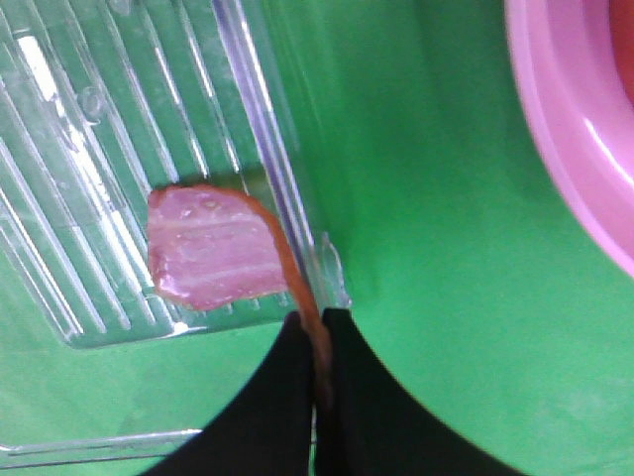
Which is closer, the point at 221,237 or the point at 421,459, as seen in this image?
the point at 421,459

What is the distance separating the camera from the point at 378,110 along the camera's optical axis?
14.9 cm

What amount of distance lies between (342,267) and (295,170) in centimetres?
4.0

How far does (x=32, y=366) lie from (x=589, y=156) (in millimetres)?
228

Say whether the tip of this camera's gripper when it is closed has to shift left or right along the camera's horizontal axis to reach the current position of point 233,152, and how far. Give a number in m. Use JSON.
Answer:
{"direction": "left", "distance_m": 0.027}

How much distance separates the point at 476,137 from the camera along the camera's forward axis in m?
0.15

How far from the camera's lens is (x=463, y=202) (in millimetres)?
160

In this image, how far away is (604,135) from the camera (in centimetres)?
13.4

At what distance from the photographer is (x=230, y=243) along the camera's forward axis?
0.17m

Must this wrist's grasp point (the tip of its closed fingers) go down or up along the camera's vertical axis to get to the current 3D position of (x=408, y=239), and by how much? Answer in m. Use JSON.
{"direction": "up", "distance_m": 0.024}

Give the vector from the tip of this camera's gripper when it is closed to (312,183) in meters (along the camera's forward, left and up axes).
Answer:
(0.041, 0.001, 0.042)

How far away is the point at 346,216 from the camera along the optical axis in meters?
0.17

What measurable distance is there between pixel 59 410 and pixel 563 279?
0.723ft

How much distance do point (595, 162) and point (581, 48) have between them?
3.0 cm

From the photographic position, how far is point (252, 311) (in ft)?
0.61

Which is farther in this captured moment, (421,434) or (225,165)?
(225,165)

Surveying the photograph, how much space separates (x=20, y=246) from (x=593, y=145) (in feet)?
0.64

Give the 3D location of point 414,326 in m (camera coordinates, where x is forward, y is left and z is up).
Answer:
(0.184, -0.037, -0.041)

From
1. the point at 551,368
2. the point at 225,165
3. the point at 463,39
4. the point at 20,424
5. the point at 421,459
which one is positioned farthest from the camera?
the point at 20,424

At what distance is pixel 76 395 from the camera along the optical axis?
22.1 centimetres

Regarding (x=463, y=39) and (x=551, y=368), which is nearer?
(x=463, y=39)

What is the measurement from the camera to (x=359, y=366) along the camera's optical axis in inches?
3.52

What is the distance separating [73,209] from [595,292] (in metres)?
0.18

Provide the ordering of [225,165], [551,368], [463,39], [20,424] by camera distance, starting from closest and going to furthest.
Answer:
[463,39], [225,165], [551,368], [20,424]

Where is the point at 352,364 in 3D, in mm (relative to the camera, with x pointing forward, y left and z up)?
(90, -7, -27)

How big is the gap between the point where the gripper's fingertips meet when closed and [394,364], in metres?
0.08

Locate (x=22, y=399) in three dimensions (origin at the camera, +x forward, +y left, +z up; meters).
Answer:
(0.225, 0.134, -0.083)
